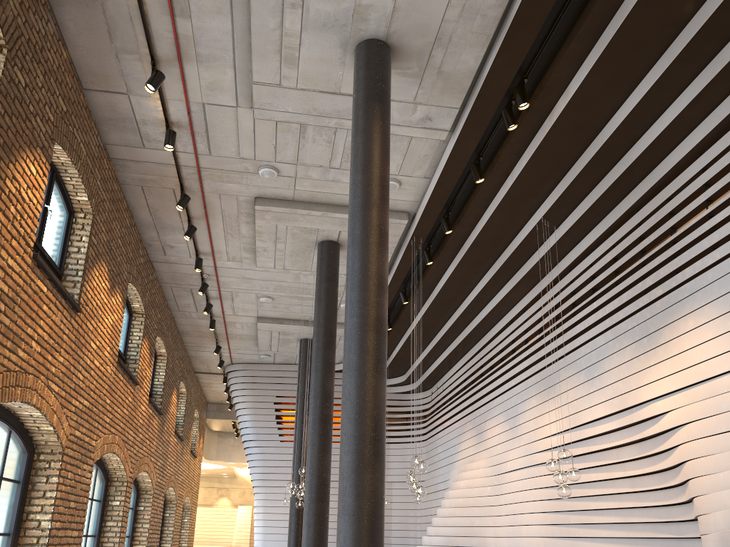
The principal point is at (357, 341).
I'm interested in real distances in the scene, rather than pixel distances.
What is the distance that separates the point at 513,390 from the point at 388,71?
639 centimetres

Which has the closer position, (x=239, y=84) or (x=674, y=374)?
(x=674, y=374)

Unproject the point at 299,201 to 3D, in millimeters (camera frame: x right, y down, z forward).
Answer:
(-871, -2100, 9449)

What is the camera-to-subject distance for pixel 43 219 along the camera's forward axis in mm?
7031

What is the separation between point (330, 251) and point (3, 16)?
5.80m

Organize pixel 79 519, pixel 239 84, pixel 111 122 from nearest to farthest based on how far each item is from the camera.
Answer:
1. pixel 239 84
2. pixel 111 122
3. pixel 79 519

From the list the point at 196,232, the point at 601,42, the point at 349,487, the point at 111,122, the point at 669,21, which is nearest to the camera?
the point at 349,487

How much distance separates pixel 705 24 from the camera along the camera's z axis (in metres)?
5.38

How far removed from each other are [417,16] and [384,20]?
31cm

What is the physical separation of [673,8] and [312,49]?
10.9ft

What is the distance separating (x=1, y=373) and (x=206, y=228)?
17.1ft

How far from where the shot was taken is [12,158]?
217 inches

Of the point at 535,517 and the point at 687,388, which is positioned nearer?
the point at 687,388

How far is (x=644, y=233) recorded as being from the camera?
294 inches

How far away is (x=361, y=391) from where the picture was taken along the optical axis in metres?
5.10

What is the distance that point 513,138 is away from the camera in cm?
753

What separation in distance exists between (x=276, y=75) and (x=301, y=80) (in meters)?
0.28

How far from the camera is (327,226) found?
9879 mm

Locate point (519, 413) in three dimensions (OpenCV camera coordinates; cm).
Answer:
(272, 122, 1060)

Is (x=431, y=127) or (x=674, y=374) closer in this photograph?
(x=674, y=374)

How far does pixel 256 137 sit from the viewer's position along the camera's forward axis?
7.97 meters

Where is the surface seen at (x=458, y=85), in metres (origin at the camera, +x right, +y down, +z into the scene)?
(1.08, -2.76, 6.77)

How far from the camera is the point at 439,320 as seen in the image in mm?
13170
